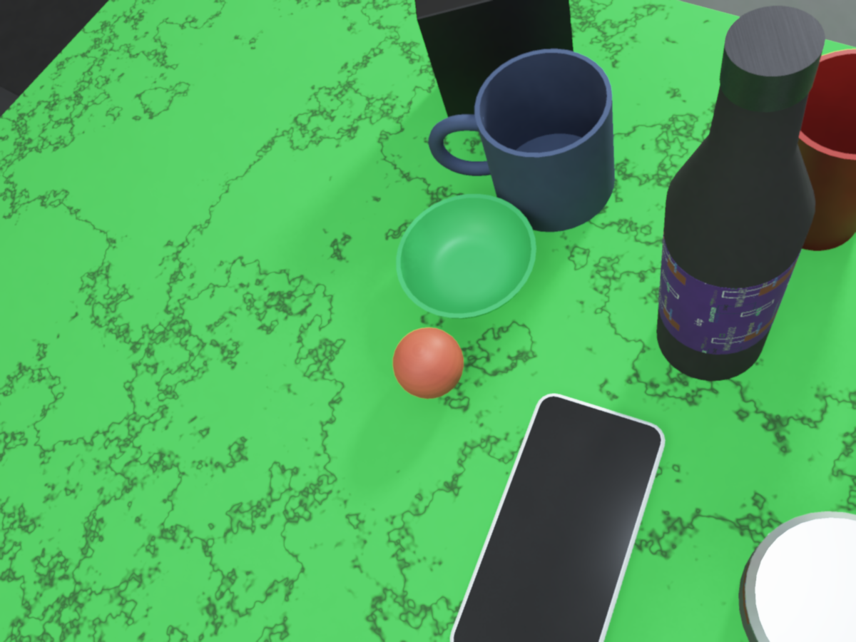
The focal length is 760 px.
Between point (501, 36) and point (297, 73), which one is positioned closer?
point (501, 36)

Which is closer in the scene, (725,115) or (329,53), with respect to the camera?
(725,115)

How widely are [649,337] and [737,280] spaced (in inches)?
5.11

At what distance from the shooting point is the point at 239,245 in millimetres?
559

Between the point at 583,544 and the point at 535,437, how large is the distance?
0.07 meters

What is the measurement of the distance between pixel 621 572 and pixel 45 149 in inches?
22.57

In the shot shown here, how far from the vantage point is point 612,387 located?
0.45m

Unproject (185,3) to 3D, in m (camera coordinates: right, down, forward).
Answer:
(-0.221, -0.289, 0.695)

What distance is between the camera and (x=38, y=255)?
1.979ft

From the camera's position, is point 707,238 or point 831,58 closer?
point 707,238

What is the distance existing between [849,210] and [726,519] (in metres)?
0.18

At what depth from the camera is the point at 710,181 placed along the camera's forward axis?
29.8 centimetres

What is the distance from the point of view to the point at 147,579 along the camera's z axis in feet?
1.53

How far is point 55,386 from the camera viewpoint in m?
0.54

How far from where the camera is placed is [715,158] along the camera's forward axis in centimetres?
29.0

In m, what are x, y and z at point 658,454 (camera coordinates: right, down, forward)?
(0.126, 0.073, 0.417)

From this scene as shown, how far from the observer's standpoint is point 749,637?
367 mm

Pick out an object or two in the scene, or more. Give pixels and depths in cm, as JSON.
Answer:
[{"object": "bottle", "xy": [740, 200], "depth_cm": 29.4}, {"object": "mug", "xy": [541, 121], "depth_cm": 51.9}]
